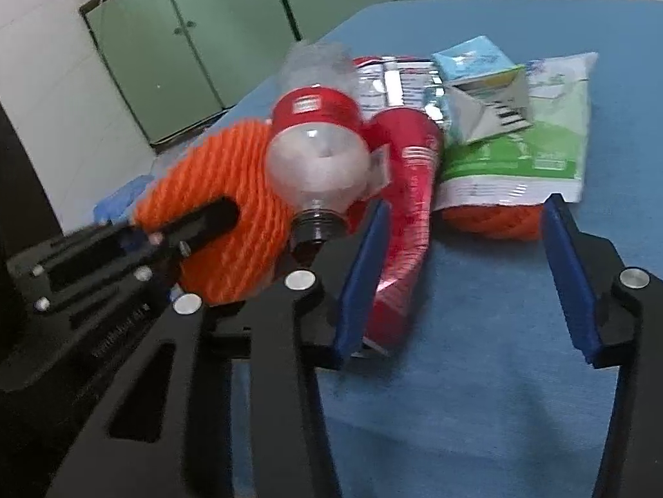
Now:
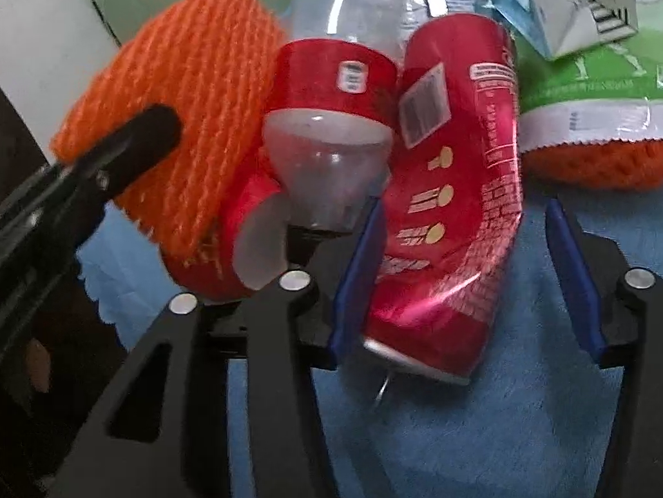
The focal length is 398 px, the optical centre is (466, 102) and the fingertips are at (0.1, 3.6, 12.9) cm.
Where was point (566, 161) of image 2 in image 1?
[470, 216]
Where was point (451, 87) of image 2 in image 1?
[391, 161]
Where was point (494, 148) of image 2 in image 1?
[413, 204]
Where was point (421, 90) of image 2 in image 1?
[371, 161]
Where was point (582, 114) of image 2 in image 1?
[480, 185]
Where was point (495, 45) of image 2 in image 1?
[423, 133]
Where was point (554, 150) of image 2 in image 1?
[461, 209]
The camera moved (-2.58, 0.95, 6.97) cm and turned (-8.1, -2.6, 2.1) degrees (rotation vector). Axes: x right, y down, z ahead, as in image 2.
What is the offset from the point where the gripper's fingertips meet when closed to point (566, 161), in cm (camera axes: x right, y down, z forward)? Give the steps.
Same point in image 1: (470, 216)
Lens distortion: small
Corrected for the turn = (470, 216) rotated by (8.1, 2.6, -2.1) degrees = (491, 157)
Shift in x = 491 − 566 = -75 px
Pixels from centre = 491 − 466 = 25 px
Depth = (focal length × move right − pixels from centre × move ahead) / shift = (398 × (-2.58) − 25 × 6.97) / (-75) = (-1026.84 − 174.25) / (-75) = -1201.09 / (-75) = 16.0 cm
Right of the camera = (x − centre x) × depth / focal length = (566 − 466) × 16.0 / 398 = 4.0 cm
Down from the camera = (y − centre y) × depth / focal length = (161 − 102) × 16.0 / 398 = 2.4 cm
From the fingertips = (right, down, depth) − fingertips = (4.0, 2.4, 16.0) − (0.1, 3.6, 12.9) = (3.9, -1.2, 3.1) cm
Between the fingers? no
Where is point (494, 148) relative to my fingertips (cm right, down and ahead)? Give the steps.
Same point in image 1: (413, 204)
Lens distortion: small
Corrected for the turn = (413, 204) rotated by (8.1, 2.6, -2.1) degrees = (435, 147)
Shift in x = 435 − 494 = -59 px
Pixels from centre = 435 − 466 = -31 px
Depth = (focal length × move right − pixels from centre × move ahead) / shift = (398 × (-2.58) − (-31) × 6.97) / (-59) = (-1026.84 − (-216.07)) / (-59) = -810.77 / (-59) = 13.7 cm
Right of the camera = (x − centre x) × depth / focal length = (494 − 466) × 13.7 / 398 = 1.0 cm
Down from the camera = (y − centre y) × depth / focal length = (148 − 102) × 13.7 / 398 = 1.6 cm
From the fingertips = (right, down, depth) − fingertips = (1.0, 1.6, 13.7) − (0.1, 3.6, 12.9) = (0.9, -2.0, 0.8) cm
Between the fingers? maybe
